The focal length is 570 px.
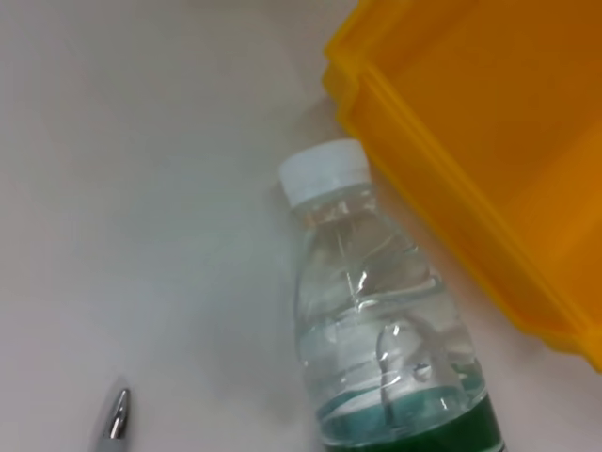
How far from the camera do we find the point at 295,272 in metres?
0.227

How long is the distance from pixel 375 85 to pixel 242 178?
0.234ft

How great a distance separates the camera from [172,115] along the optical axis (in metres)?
0.227

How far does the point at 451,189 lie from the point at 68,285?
142mm

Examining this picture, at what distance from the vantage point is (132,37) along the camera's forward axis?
0.749 feet

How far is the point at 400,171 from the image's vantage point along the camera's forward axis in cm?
21.3

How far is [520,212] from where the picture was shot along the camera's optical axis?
0.247 meters

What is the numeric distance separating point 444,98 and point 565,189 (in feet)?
0.219

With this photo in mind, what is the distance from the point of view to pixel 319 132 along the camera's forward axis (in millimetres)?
237

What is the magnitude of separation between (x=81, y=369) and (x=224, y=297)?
5.7cm

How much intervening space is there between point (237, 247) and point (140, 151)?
0.174 feet

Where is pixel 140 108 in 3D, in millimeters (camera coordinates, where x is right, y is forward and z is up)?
(-66, 225, 47)

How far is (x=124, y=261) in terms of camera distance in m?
0.216

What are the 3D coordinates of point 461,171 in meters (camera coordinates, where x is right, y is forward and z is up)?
(0.050, 0.185, 0.018)

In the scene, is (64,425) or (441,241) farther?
(441,241)

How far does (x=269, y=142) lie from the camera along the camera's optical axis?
23.3 centimetres

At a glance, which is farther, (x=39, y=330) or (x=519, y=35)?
(x=519, y=35)

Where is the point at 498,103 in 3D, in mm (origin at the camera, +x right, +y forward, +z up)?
(84, 252, 55)

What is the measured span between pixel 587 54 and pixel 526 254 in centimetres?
13.1

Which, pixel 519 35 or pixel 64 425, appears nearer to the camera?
pixel 64 425

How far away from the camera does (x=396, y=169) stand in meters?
0.214
